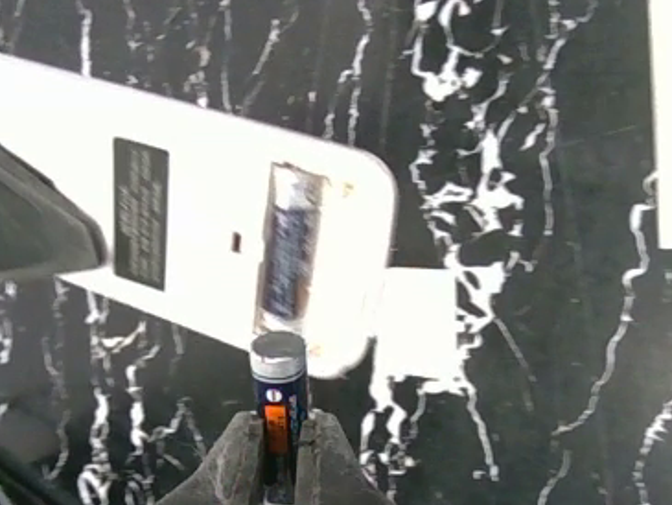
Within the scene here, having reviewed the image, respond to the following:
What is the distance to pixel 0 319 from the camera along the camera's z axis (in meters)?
0.551

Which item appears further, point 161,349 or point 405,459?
point 161,349

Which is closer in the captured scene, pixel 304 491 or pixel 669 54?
pixel 304 491

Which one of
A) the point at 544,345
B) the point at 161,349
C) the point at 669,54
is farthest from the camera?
the point at 161,349

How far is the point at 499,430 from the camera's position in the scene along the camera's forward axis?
341mm

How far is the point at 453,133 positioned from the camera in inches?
13.24

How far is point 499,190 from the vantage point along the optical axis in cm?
32.8

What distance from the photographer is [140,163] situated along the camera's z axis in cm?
19.1

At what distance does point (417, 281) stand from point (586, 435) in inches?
3.79

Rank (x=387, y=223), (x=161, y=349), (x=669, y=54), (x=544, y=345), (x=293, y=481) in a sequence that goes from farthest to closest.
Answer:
1. (x=161, y=349)
2. (x=544, y=345)
3. (x=669, y=54)
4. (x=387, y=223)
5. (x=293, y=481)

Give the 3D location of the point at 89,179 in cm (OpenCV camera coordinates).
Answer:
(-6.1, -1.7, 19.8)

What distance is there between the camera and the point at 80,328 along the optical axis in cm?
50.1

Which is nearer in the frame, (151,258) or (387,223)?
(387,223)

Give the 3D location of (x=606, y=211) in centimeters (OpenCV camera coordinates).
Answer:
(10.2, -1.5, 30.4)

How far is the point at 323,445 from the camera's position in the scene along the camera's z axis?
0.119 metres

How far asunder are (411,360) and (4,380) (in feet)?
1.119

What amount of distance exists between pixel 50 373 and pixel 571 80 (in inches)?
15.12

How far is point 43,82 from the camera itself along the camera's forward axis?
0.653ft

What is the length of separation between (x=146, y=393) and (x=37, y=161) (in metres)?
0.293

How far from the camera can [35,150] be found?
202 mm

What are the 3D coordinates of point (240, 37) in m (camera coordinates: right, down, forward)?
(-0.046, -0.102, 0.394)

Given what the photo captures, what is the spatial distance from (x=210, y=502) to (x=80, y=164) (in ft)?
0.409
